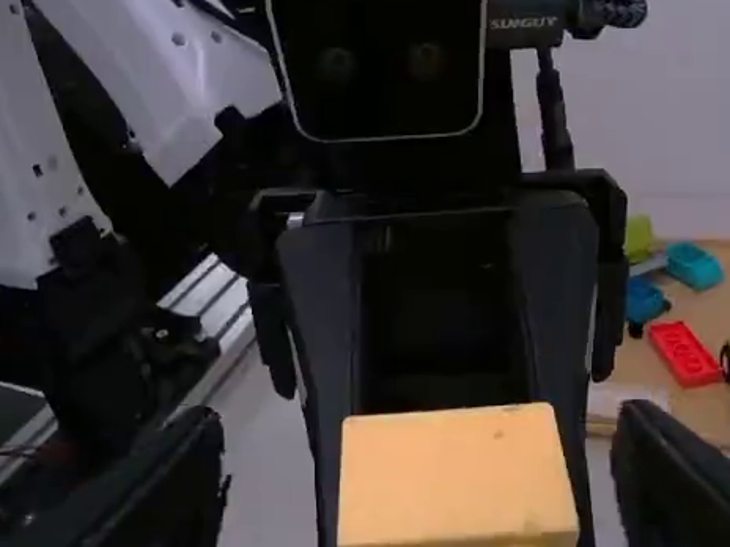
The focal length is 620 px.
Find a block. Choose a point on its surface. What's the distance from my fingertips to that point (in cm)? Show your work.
Where the fingertips would meet: pixel (421, 437), depth ≈ 9.5 cm
Block: pixel (458, 488), depth ≈ 8.1 cm
Ahead = object depth − fingertip depth = 8.1 − 9.5 = -1.4 cm
Right of the fingertips ≈ 0.5 cm
Down from the fingertips ≈ 0.2 cm
Distance = √(ahead² + right² + down²) = √((-1.4)² + 0.5² + 0.2²) = 1.5 cm
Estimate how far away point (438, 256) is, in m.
0.143
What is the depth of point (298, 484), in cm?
44.6
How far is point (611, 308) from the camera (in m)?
0.173
